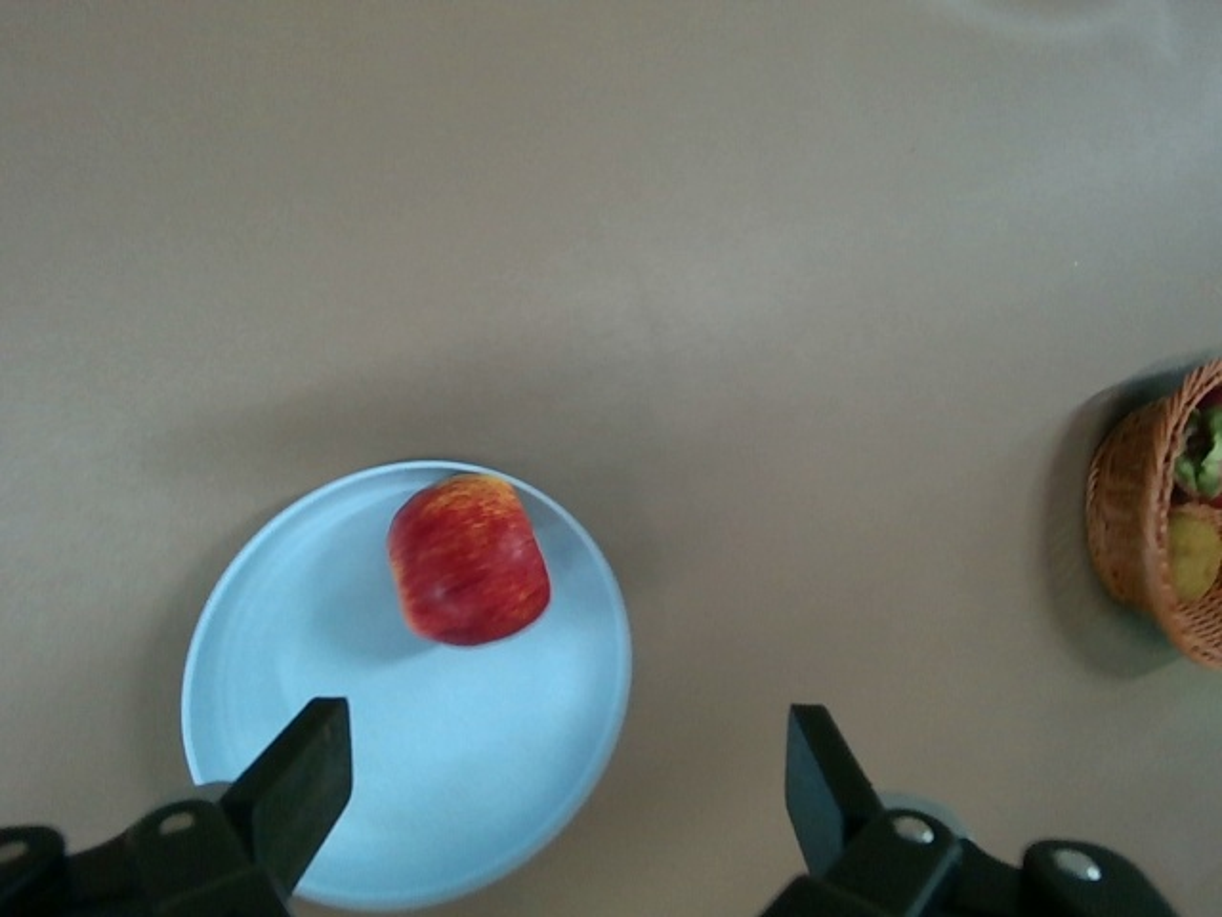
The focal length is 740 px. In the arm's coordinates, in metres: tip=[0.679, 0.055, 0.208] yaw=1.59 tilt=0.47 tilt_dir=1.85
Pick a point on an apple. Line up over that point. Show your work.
Apple: at (472, 583)
Spot straight below the gripper: (429, 633)
Gap right in the image ≈ 0.014 m
Gap up in the image ≈ 0.021 m
Image right, in the arm's axes = (cos(yaw), sin(yaw)) = (cos(1.59), sin(1.59)) = (-0.019, 1.000)
Image up, in the arm's axes = (-sin(yaw), cos(yaw)) = (-1.000, -0.019)
Move = gap right × image right + gap up × image up = 0.014 × (-0.019, 1.000) + 0.021 × (-1.000, -0.019) = (-0.021, 0.014) m
Target = tip + move = (0.679, 0.055) + (-0.021, 0.014) = (0.658, 0.069) m
Distance to move = √((-0.021)² + 0.014²) = 0.025 m
Lined up already (within 0.02 m)? 0.025 ≥ 0.02, so no
